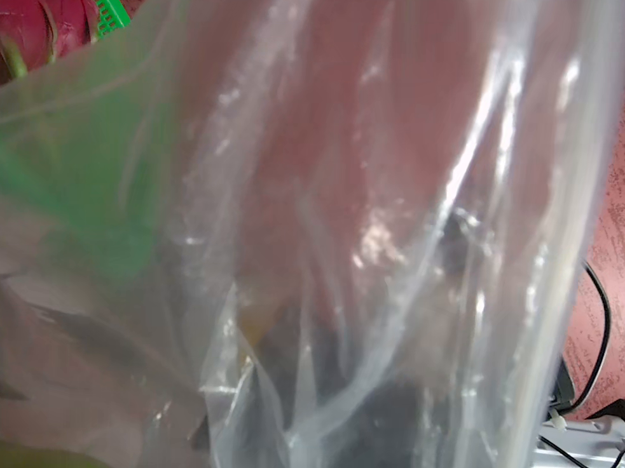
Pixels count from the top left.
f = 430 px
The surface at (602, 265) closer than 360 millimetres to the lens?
no
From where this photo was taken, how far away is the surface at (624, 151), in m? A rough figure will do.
around 0.76 metres
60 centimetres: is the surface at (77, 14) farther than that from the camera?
no
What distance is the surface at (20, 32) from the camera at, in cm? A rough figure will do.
around 30 centimetres
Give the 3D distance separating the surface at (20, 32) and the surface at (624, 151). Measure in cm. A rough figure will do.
around 83 centimetres
